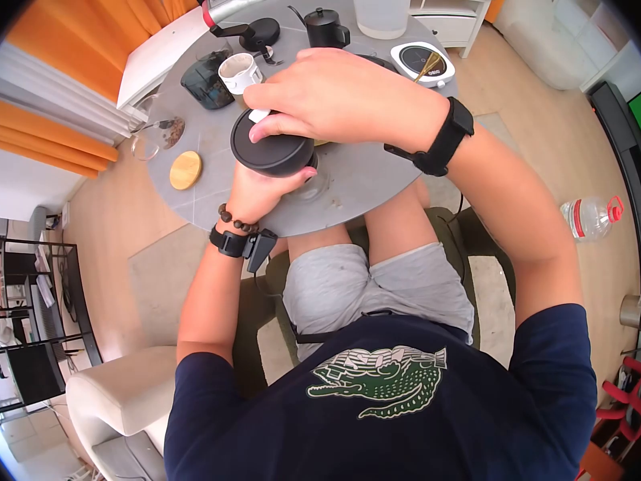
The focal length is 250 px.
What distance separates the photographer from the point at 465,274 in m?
0.595

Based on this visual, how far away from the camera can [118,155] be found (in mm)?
1388

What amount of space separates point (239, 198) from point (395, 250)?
34.1 centimetres

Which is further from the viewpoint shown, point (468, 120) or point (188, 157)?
point (188, 157)

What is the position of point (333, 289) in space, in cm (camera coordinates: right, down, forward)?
(2.8, 10.5, 52.0)

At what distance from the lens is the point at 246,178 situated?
309 millimetres

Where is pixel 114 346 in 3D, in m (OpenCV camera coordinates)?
(-1.651, 0.827, 1.310)

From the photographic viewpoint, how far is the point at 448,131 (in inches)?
6.49

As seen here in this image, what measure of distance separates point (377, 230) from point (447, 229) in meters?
0.207

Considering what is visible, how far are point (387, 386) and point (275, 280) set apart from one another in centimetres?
47.3

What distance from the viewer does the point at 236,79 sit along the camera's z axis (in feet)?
1.079

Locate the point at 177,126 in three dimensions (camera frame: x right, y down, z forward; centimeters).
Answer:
(-34.1, -27.9, 47.2)

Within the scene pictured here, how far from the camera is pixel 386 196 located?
0.404 meters

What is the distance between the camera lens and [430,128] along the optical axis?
0.167 m

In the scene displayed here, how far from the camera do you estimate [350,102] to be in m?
0.172

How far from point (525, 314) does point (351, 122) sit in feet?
0.874

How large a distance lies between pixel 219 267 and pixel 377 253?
0.356m

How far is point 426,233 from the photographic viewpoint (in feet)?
1.594

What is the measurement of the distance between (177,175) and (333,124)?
1.336 ft
